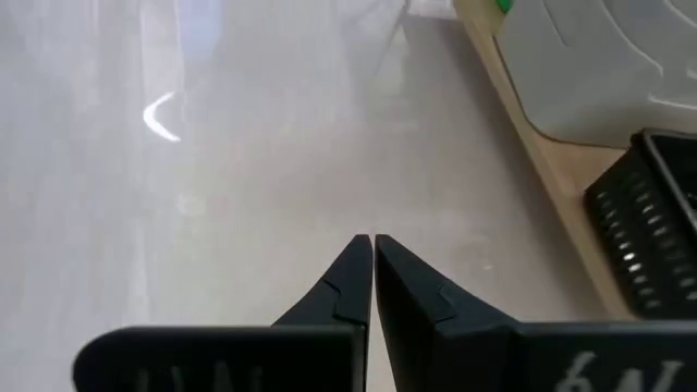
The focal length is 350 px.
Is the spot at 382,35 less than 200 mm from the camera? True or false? False.
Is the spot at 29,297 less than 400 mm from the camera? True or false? True.
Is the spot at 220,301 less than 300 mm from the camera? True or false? True.
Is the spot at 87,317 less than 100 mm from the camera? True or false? False.
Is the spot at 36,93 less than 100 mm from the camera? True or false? False.
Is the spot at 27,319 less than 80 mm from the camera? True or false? False.
